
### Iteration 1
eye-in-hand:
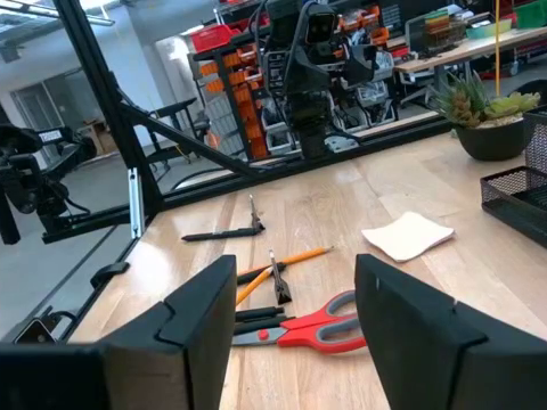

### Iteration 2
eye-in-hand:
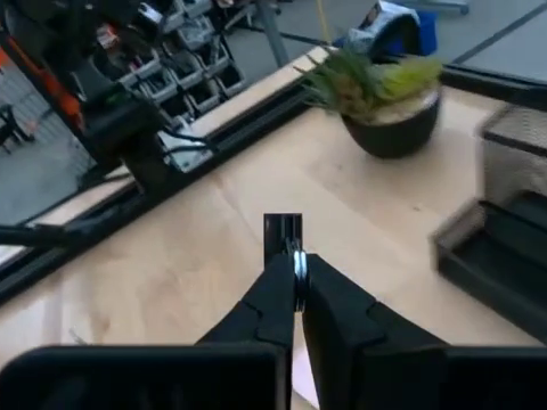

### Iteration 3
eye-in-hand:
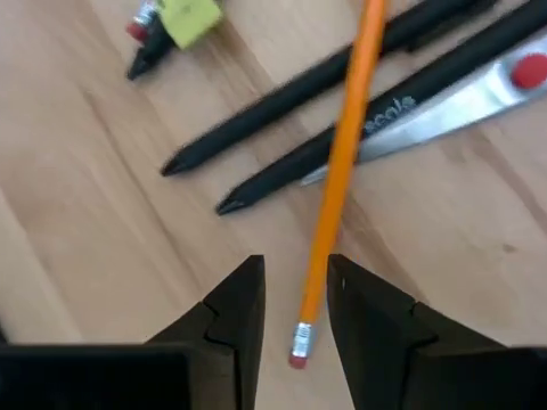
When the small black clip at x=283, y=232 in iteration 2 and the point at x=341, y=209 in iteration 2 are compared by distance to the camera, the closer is the small black clip at x=283, y=232 in iteration 2.
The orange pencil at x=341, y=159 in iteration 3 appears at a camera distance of 4.8 inches.

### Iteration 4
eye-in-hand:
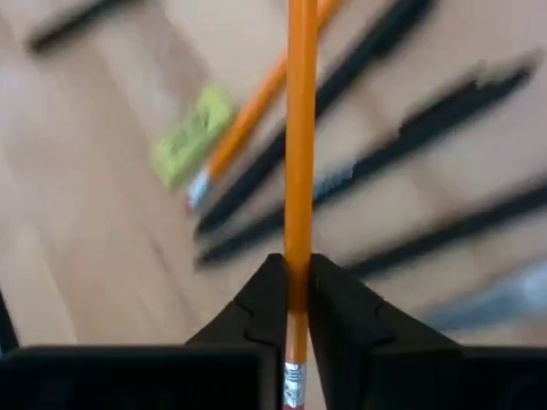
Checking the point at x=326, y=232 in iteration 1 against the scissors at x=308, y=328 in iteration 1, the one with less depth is the scissors at x=308, y=328 in iteration 1.
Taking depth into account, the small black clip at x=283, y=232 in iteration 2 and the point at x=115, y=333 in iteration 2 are 12.0 inches apart.

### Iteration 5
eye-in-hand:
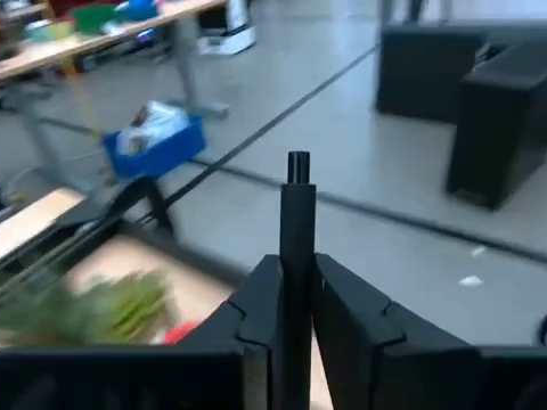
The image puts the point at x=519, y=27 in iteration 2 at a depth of 82.8 inches.
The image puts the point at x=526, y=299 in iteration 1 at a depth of 11.9 inches.
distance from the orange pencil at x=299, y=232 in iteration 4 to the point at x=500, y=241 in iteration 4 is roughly 3.0 inches
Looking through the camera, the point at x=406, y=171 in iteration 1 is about 24.0 inches away.
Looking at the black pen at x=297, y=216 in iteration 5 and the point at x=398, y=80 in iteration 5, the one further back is the point at x=398, y=80 in iteration 5.
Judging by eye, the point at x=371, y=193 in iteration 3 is 5.2 inches from the camera.
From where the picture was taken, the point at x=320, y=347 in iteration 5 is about 3.5 inches away.
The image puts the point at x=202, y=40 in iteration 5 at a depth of 161.4 inches.
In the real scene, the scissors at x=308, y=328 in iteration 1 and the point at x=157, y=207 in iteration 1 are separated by 21.2 inches, point to point.
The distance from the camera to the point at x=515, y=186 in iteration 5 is 64.8 inches.
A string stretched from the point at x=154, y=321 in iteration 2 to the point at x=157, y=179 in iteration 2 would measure 8.1 inches.
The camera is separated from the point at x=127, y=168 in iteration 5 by 81.3 inches.
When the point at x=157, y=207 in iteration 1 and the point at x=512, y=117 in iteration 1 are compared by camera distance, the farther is the point at x=157, y=207 in iteration 1.
